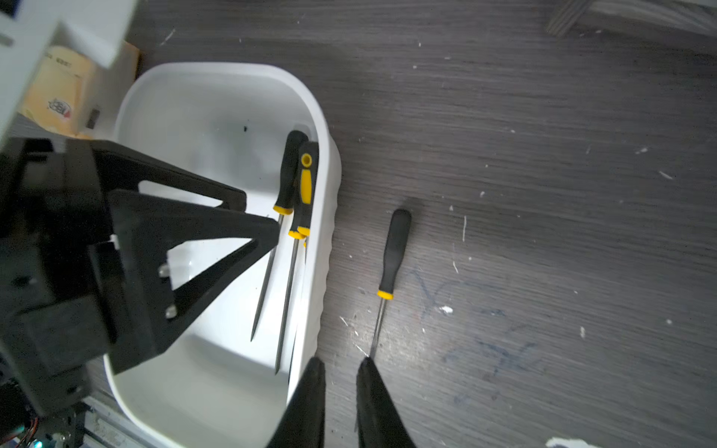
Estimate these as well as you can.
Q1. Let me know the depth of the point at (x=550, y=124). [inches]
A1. 6.1 inches

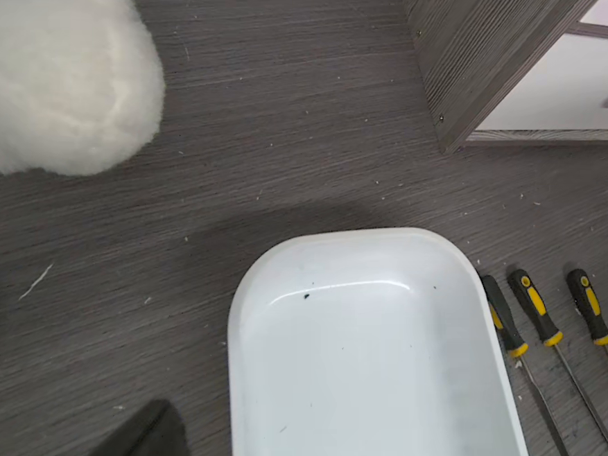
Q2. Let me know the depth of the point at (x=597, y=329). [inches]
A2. 14.7 inches

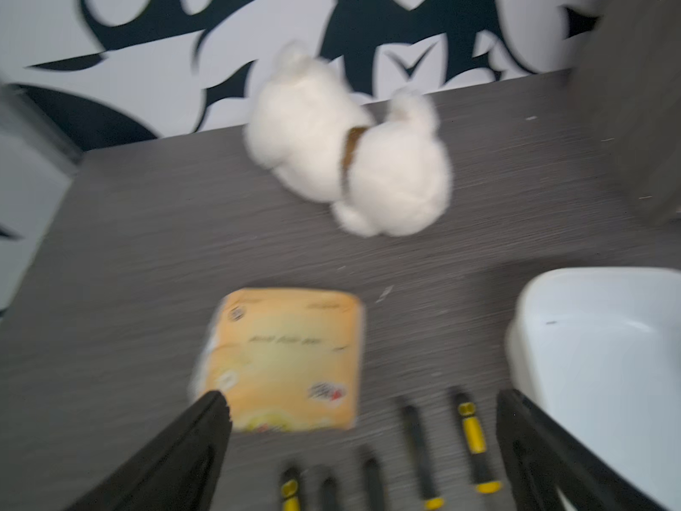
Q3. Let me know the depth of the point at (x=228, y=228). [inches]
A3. 14.6 inches

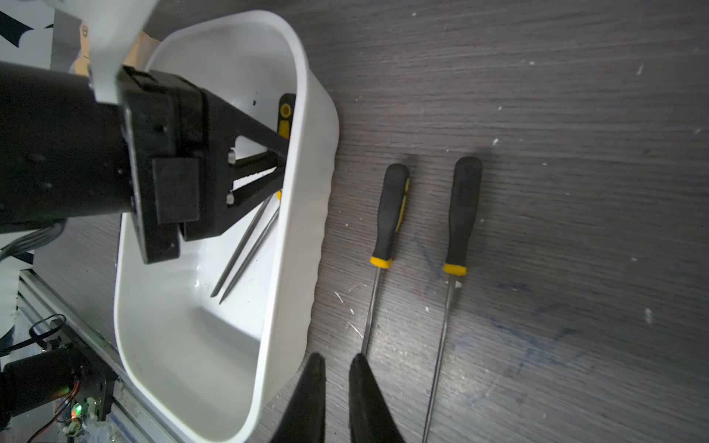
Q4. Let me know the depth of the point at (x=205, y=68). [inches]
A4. 7.3 inches

